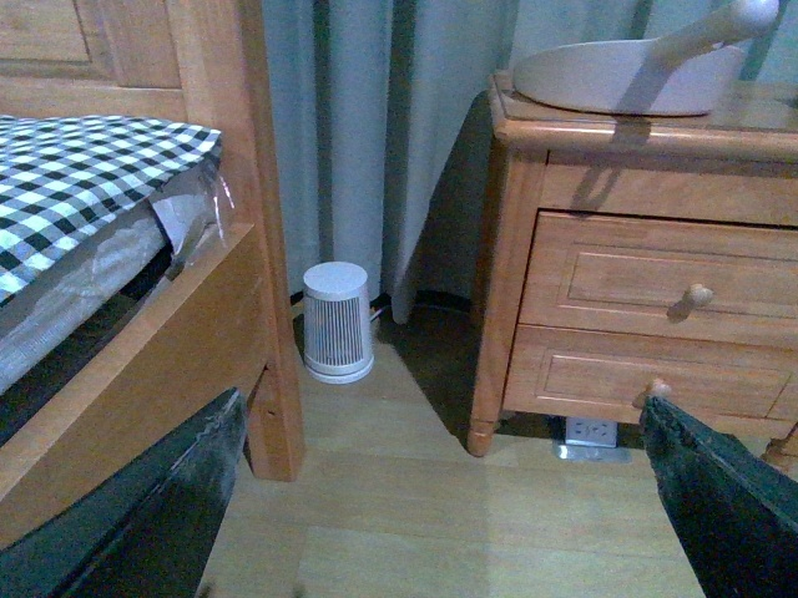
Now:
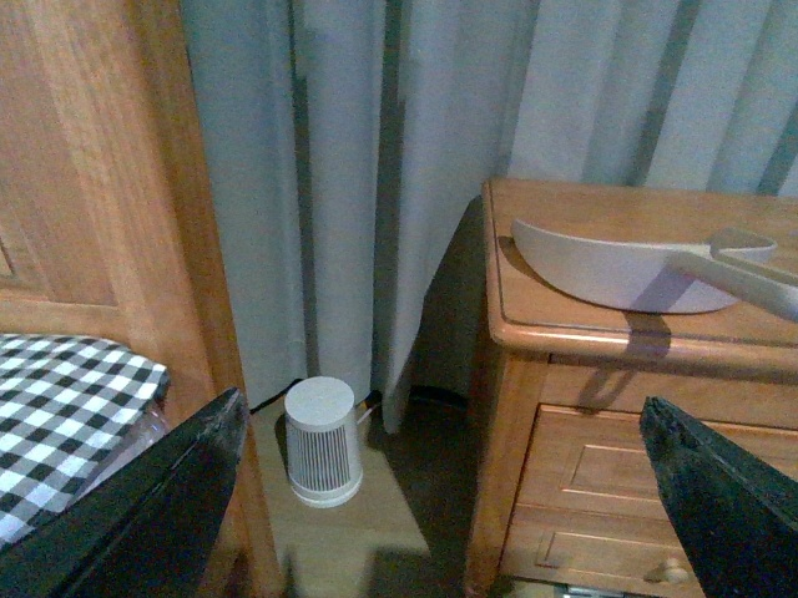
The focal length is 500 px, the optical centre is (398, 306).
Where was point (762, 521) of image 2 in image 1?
on the gripper
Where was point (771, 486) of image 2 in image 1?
on the gripper
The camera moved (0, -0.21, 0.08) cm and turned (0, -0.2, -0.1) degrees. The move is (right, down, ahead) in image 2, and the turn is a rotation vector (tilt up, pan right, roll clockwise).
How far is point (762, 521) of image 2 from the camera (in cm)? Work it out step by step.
Same point in image 1: it moves with the camera, so can't triangulate
Estimated depth ≈ 7.0 cm
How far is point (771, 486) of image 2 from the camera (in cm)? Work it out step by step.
Same point in image 1: it moves with the camera, so can't triangulate
Estimated depth ≈ 7.2 cm
